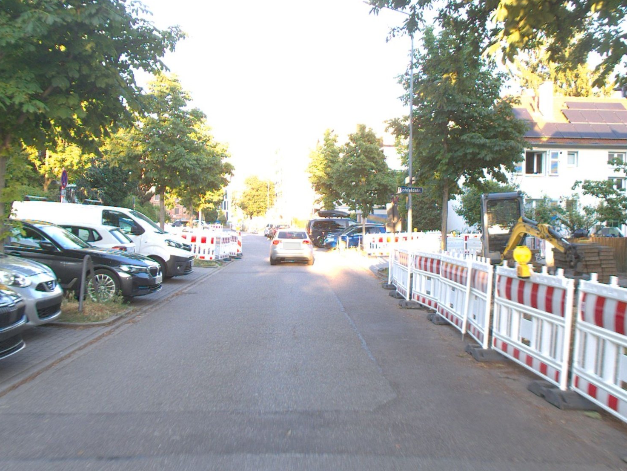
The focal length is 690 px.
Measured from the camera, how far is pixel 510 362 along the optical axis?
808 cm

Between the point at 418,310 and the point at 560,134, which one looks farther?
the point at 560,134

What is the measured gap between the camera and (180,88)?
2561 centimetres

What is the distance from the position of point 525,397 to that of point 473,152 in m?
16.3

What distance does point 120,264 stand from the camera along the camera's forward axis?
42.3 feet

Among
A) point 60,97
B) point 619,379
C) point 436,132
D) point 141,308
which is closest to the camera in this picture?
point 619,379

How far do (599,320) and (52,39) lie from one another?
830cm

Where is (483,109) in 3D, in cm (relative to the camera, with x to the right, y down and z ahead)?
(553, -389, 2226)

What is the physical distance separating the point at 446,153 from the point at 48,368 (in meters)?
17.6

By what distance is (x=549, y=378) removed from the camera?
7.15m

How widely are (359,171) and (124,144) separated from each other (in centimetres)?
1727

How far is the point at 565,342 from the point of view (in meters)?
6.50

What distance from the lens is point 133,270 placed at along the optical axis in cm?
1291

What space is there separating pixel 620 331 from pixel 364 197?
33930 millimetres

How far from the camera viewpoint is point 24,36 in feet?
32.9

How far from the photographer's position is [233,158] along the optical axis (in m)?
39.6

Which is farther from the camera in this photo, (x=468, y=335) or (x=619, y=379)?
(x=468, y=335)

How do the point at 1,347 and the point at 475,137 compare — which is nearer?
the point at 1,347

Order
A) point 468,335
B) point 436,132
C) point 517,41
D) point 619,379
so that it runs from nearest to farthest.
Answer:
point 619,379
point 517,41
point 468,335
point 436,132

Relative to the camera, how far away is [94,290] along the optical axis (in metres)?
12.7

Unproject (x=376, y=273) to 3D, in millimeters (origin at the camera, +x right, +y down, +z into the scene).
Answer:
(2161, 1237, 23640)

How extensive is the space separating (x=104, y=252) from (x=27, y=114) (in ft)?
10.0

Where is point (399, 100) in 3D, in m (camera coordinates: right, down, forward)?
(2.98, -4.47, 23.84)
